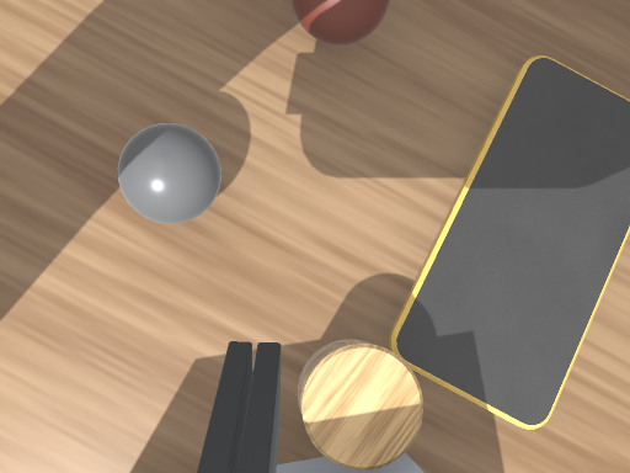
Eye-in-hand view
The distance from the camera to the phone located at x=524, y=248 is 238mm.
The distance from the camera to the ball located at x=169, y=173 is 200mm.
The distance from the camera to the cylinder located at x=359, y=404 is 196mm.
The distance from the camera to pixel x=127, y=197 is 209mm.
The distance from the camera to pixel x=51, y=104 is 239mm.
The distance from the camera to pixel x=124, y=309 is 230mm.
